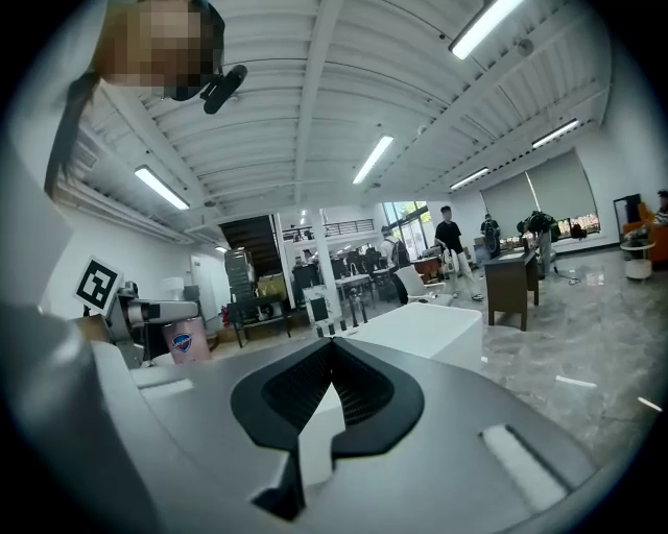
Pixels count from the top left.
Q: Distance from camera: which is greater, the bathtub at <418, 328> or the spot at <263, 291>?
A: spot at <263, 291>
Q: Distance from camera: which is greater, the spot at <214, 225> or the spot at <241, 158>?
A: spot at <214, 225>
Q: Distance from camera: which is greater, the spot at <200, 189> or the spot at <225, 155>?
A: spot at <200, 189>
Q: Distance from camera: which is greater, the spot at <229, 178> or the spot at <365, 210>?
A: spot at <365, 210>
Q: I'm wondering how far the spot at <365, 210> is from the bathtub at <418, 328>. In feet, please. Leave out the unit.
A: 15.7
